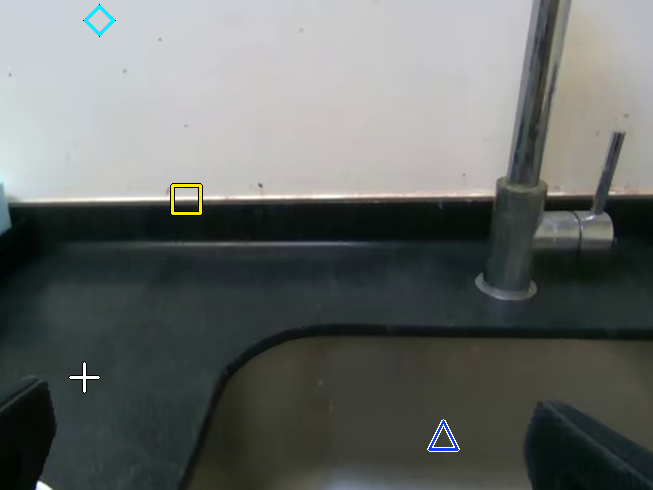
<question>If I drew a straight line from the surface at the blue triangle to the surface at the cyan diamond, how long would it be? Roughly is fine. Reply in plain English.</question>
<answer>Around 45 centimetres, point to point.</answer>
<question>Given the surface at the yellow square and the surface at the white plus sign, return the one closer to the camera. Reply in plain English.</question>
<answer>I'd say the surface at the white plus sign.</answer>
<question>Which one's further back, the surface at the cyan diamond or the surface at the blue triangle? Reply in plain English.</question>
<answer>the surface at the cyan diamond</answer>
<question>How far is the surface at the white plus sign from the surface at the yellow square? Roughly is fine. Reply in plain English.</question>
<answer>It comes to 22 centimetres.</answer>
